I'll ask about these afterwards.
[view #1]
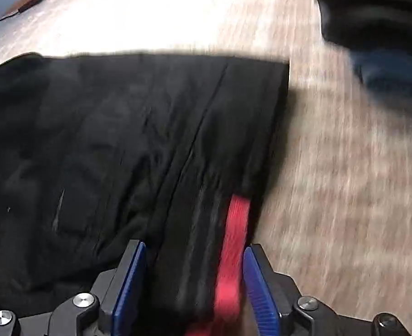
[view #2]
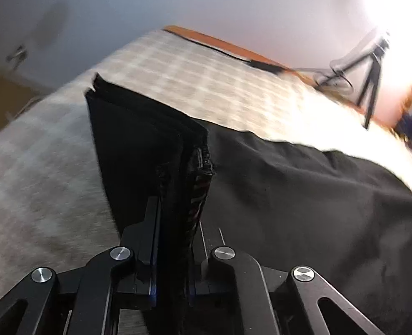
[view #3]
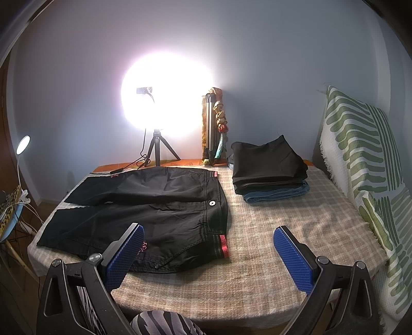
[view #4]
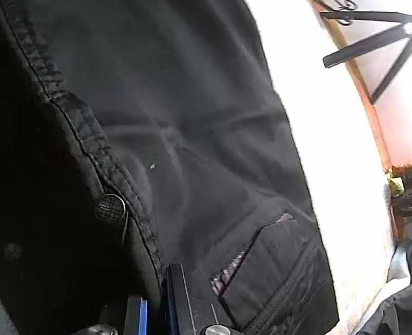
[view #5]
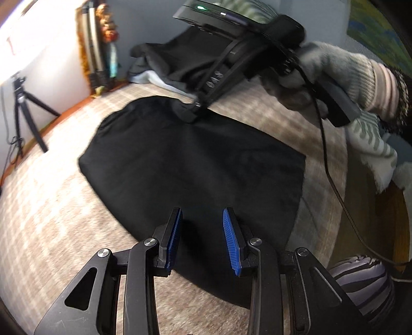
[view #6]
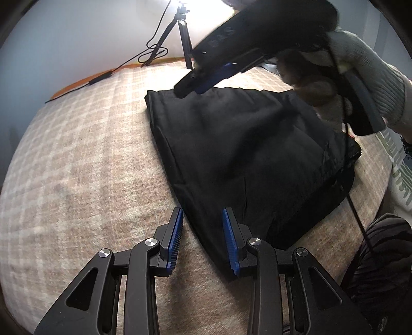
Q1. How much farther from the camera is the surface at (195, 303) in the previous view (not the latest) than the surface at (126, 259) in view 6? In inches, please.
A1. 1.7 inches

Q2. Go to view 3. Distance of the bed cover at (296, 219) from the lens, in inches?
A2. 15.3 inches

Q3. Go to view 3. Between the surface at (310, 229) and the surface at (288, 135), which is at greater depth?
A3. The surface at (288, 135)

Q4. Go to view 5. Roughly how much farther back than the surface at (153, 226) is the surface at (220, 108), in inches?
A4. 6.2 inches

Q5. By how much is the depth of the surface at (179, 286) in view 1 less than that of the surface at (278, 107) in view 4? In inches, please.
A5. 5.6 inches

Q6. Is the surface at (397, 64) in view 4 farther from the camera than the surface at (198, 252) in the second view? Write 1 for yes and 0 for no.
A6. 1

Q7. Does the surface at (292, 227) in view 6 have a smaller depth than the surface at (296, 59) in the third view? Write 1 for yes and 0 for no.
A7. 1

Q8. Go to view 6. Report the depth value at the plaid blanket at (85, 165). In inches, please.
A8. 6.0 inches

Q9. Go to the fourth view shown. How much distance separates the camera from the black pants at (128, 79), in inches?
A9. 7.2 inches

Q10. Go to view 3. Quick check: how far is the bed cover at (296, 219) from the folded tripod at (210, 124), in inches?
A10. 17.9 inches

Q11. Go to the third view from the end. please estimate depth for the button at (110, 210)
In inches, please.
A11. 4.6 inches

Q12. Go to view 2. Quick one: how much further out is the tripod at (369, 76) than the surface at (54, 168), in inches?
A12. 11.5 inches

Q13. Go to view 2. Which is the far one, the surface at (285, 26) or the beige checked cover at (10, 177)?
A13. The surface at (285, 26)

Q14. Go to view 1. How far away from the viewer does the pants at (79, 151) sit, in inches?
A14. 6.8 inches

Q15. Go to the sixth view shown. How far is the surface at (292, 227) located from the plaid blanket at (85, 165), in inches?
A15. 9.2 inches

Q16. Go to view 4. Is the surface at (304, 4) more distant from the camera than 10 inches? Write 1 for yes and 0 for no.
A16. 1

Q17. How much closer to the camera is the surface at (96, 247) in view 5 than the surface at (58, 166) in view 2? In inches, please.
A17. 1.6 inches

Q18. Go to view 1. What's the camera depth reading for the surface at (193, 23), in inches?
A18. 9.8 inches

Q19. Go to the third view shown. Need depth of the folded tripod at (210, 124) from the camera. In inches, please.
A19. 23.6 inches

